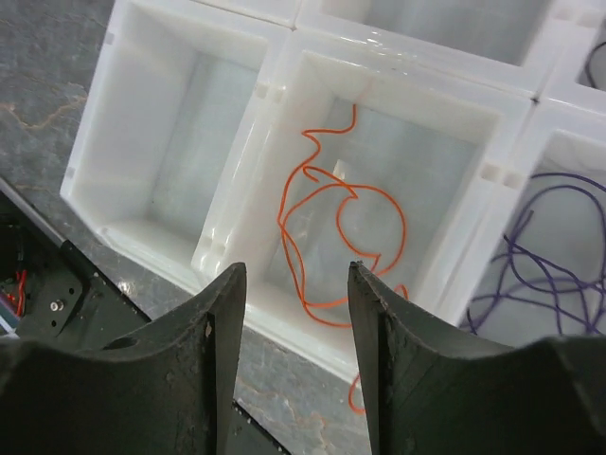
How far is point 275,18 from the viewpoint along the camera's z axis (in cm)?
19.1

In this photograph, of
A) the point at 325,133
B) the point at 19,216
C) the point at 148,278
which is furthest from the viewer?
the point at 19,216

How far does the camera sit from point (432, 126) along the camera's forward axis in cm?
23.1

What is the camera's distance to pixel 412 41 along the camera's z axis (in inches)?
6.72

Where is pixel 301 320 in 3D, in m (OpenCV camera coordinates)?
(0.000, 0.060, 0.241)

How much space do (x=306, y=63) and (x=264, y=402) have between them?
246mm

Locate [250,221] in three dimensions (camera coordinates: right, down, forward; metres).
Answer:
(-0.029, -0.004, 0.214)

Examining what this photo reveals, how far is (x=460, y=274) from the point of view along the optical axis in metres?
0.169

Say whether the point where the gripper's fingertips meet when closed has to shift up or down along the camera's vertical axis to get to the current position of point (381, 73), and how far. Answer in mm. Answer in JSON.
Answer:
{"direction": "up", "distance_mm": 93}

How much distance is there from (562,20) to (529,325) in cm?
16.6

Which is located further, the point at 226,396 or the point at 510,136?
the point at 510,136

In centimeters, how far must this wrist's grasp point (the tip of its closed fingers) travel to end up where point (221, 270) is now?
7.6

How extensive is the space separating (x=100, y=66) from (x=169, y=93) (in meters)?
0.060

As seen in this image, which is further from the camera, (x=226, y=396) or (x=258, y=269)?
(x=258, y=269)

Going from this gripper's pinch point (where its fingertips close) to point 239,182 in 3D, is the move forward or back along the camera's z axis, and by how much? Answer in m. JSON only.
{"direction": "forward", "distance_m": 0.052}

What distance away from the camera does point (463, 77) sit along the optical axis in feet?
0.541

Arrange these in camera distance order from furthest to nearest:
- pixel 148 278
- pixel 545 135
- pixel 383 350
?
pixel 148 278, pixel 545 135, pixel 383 350

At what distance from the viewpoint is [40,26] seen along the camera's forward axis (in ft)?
1.144

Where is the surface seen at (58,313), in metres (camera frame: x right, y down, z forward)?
(-0.230, 0.080, 0.346)

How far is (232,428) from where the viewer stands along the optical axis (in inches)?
11.76

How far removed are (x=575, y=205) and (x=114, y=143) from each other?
0.297 metres

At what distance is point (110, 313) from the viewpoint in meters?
0.335

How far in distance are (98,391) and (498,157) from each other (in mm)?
170

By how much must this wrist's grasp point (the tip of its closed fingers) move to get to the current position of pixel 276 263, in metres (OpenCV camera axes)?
(-0.017, 0.009, 0.130)

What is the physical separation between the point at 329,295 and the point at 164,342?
0.198m

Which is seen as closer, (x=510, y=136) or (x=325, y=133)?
(x=510, y=136)

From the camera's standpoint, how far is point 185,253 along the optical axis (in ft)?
0.885
